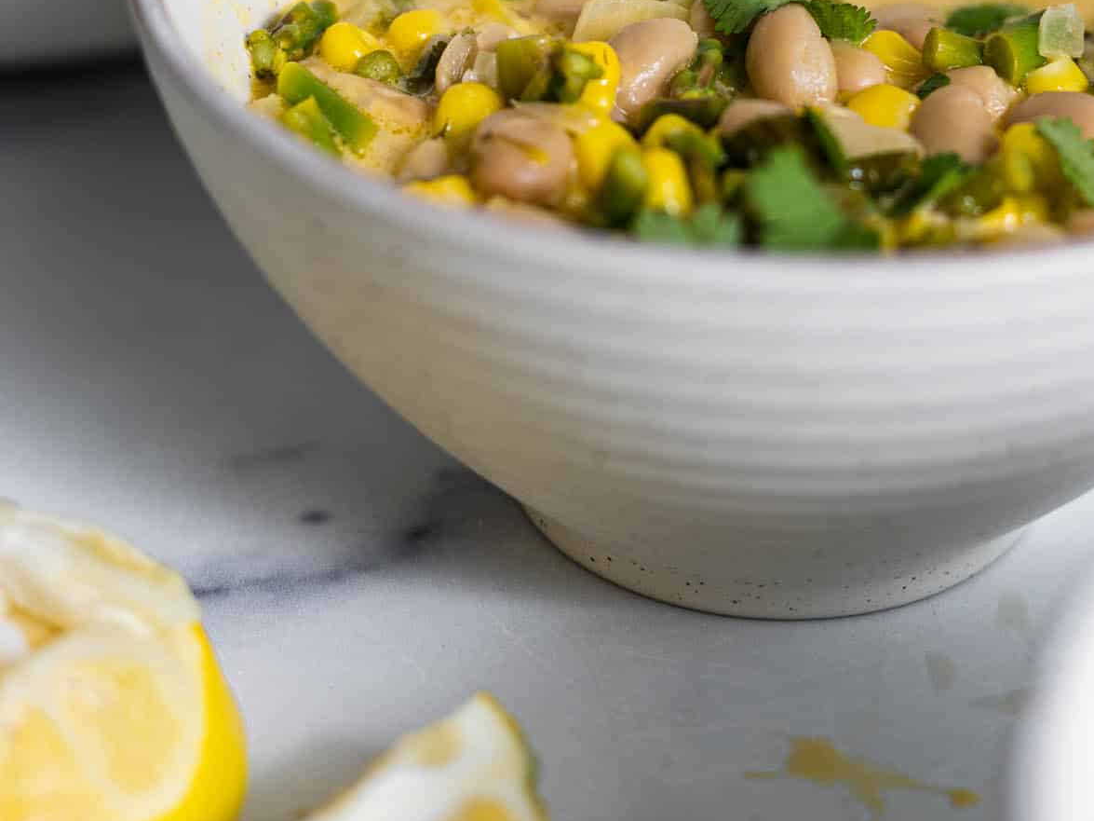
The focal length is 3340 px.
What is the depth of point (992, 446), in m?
0.42
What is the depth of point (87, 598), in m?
0.43
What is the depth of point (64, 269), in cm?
53.6
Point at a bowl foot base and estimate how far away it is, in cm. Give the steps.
Position in the image: (783, 583)
Endpoints: (531, 522), (1010, 547)
Span in pixels = sqrt((1010 - 531)^2 + (547 - 522)^2) = 480 px
Actual span: about 6.7 cm
Distance = focal length * actual span / span in pixels = 3340 * 6.7 / 480 = 46.6 cm
